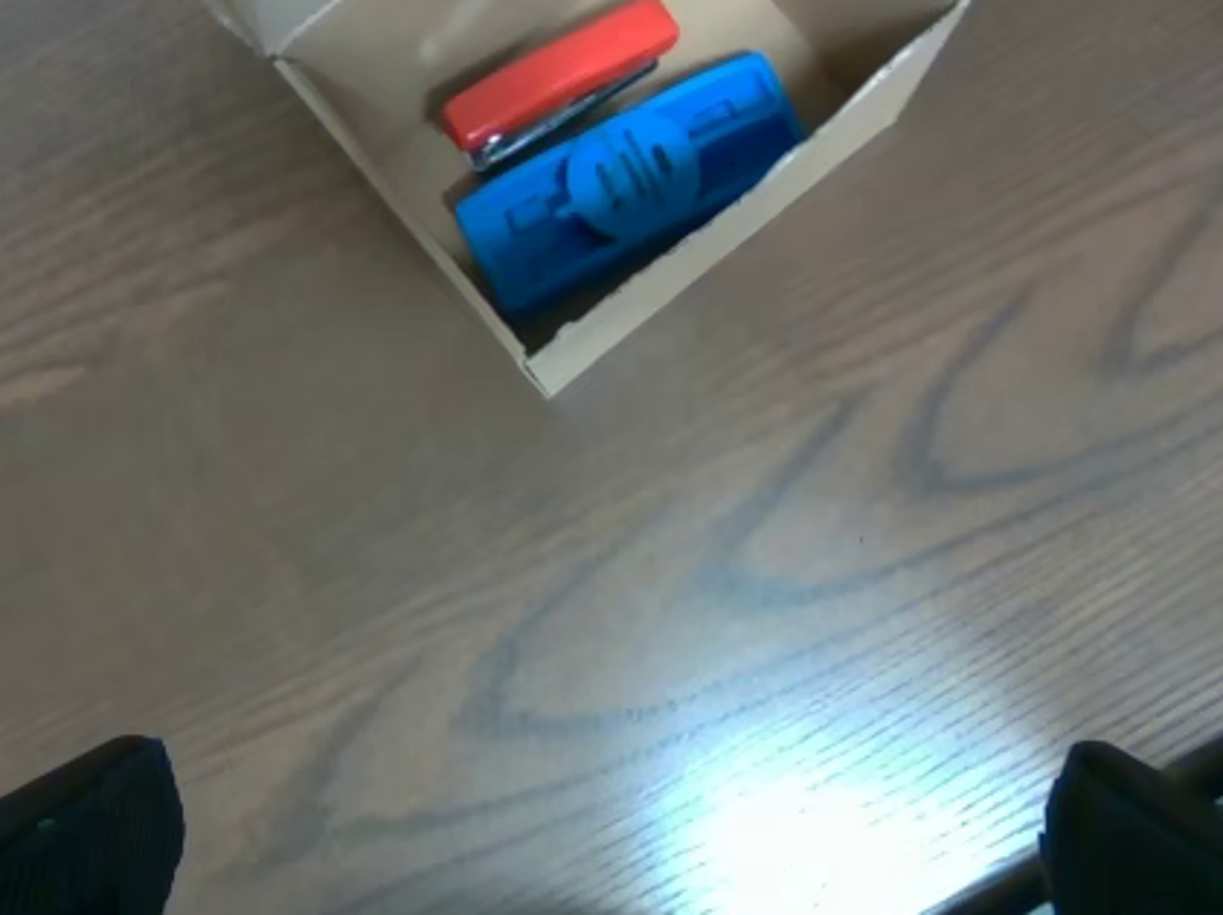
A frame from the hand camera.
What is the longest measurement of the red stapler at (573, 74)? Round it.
That's around 0.10 meters.
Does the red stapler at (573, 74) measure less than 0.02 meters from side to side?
No
